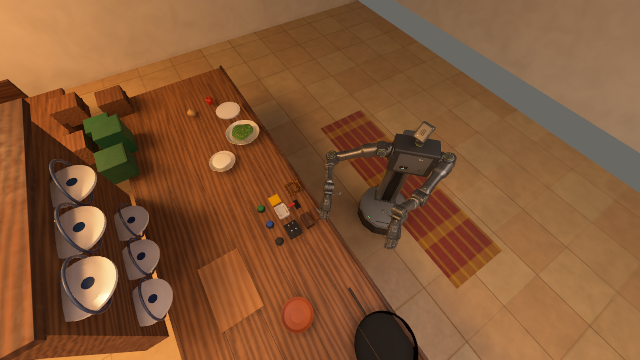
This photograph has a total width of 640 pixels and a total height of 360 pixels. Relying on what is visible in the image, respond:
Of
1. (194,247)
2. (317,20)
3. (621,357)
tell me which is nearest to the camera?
(194,247)

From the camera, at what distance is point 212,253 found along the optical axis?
213.9 cm

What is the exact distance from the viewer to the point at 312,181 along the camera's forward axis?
11.562ft

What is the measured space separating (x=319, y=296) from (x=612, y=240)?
3804mm

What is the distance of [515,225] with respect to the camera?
323.0cm

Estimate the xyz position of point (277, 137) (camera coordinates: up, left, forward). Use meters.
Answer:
(0.656, 0.656, 3.932)

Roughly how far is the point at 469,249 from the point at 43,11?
6.61 m

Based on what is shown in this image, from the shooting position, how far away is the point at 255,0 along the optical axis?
5.04m

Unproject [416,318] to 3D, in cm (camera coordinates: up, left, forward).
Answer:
(-144.8, -100.9, 266.2)

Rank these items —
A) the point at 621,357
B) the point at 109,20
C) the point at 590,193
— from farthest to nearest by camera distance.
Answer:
1. the point at 109,20
2. the point at 590,193
3. the point at 621,357

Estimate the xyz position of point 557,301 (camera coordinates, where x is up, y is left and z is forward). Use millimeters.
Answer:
(-1322, -2584, 2771)

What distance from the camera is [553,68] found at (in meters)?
4.30

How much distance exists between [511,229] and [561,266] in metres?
0.61

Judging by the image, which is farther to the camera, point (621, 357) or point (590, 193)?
point (590, 193)

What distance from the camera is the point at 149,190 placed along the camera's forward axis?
2.44 m

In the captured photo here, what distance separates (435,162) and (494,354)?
2085 millimetres

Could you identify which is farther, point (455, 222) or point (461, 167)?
point (461, 167)

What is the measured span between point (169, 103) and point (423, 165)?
2.96 meters

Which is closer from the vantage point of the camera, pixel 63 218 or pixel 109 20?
pixel 63 218

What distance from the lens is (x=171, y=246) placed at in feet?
7.10

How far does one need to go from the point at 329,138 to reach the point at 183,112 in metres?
1.99

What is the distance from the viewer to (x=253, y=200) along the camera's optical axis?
2407mm

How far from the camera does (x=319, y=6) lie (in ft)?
19.24
